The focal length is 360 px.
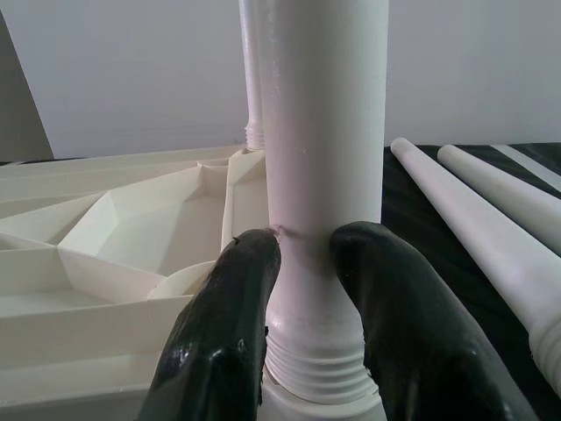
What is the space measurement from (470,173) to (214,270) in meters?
0.42

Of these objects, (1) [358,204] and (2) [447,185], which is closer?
(1) [358,204]

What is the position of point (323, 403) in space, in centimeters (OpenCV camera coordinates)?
(1.3, 5.9, 10.7)

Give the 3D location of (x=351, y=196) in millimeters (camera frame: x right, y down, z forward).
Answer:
(19, -3, 97)

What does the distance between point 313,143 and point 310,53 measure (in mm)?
21

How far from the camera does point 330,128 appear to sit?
0.09 metres

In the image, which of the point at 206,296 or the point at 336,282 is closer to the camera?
the point at 206,296

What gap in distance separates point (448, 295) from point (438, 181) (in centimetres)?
34.6

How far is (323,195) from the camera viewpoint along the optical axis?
3.74 inches

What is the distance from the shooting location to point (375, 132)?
0.308ft

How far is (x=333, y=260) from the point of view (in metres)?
0.10

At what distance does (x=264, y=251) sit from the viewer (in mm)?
79

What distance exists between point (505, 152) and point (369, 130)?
53.3cm

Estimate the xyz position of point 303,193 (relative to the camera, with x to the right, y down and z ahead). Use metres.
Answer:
(0.006, -0.004, 0.095)

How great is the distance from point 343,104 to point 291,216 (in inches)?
1.27

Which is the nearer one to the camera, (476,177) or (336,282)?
(336,282)

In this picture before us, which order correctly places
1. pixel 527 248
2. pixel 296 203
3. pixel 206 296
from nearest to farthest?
pixel 206 296
pixel 296 203
pixel 527 248

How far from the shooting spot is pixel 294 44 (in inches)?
3.26

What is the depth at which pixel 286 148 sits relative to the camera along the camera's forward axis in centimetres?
9.3

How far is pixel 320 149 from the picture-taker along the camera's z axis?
91mm

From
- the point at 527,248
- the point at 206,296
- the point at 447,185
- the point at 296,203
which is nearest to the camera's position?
the point at 206,296

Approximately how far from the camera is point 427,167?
1.364 ft

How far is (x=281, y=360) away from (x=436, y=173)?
343 millimetres
